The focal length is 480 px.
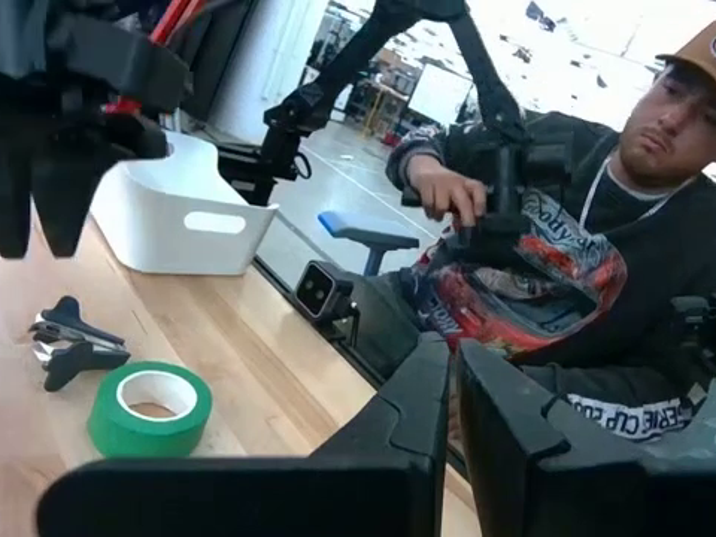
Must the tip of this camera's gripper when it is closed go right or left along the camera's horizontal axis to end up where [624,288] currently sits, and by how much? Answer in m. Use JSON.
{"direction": "right", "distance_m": 0.278}

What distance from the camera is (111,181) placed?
0.456 m

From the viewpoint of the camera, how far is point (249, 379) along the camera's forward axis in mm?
362

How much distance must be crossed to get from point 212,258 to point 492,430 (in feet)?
1.422

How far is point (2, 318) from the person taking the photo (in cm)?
31.2

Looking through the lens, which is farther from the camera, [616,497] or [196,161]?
[196,161]

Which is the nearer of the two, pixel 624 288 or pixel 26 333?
pixel 26 333

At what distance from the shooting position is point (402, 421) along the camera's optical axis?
6.7 centimetres

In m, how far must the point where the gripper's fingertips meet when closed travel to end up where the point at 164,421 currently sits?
0.222

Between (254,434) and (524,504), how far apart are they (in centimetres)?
28.4

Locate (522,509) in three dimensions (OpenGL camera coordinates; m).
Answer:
(0.022, -0.032, -0.061)

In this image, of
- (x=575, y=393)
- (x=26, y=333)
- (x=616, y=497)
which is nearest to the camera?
(x=616, y=497)

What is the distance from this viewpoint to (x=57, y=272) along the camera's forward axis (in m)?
0.368

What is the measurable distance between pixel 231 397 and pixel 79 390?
3.50 inches

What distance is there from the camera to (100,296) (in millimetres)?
367

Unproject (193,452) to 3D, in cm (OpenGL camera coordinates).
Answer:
(-9.5, -10.7, -28.9)

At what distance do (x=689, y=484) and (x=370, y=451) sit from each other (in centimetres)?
3.6

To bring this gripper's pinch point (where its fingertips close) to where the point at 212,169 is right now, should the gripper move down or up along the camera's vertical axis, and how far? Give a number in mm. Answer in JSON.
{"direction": "up", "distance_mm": 137}

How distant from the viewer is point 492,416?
7.3 centimetres

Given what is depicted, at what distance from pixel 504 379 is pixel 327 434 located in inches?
11.47

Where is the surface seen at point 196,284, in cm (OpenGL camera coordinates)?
(-13.9, -1.4, -43.6)

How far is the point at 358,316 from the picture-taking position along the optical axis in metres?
0.485

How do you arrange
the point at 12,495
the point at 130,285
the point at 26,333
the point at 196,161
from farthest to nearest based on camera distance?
the point at 196,161 > the point at 130,285 > the point at 26,333 > the point at 12,495

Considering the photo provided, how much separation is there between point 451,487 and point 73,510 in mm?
361

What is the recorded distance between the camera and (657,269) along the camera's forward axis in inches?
19.85

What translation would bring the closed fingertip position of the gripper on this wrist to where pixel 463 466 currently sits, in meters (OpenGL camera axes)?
(0.063, -0.139, -0.271)
